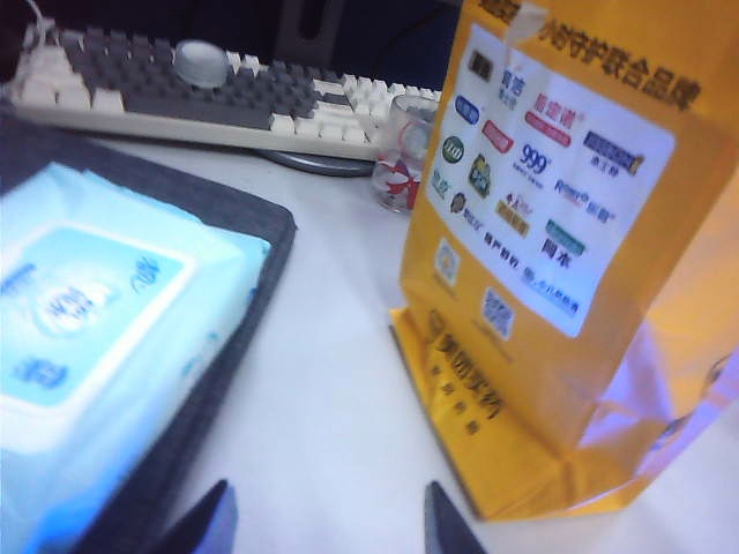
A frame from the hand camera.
Q: Is it the keyboard located at (196, 92) or the tall yellow paper bag located at (552, 271) that's closer to the camera?
A: The tall yellow paper bag
Q: Compare the depth of pixel (37, 448) and pixel (576, 515); which is closer to the camera?
A: Pixel (37, 448)
Q: Camera-wise, pixel (104, 272) or pixel (43, 64), which is closer?
A: Pixel (104, 272)
